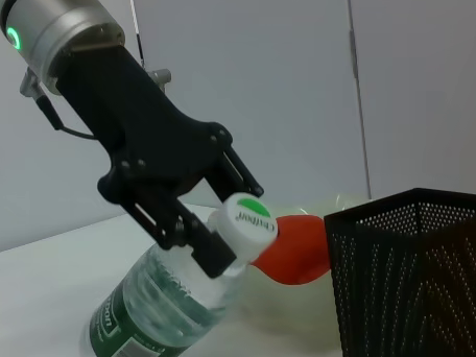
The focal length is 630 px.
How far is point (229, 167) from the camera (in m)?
0.35
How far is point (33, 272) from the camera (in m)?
0.77
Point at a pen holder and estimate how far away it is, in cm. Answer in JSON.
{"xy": [410, 252], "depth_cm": 30.5}
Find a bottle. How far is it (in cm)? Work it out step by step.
Position in the image: (166, 304)
Endpoints: (141, 257), (208, 330)
Span in pixels = √((208 - 141)² + (330 - 257)²) = 99 px
Physical span ≈ 5.6 cm
Depth = focal length × physical span / span in pixels = 630 × 5.6 / 99 = 35.6 cm
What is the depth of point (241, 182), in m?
0.35
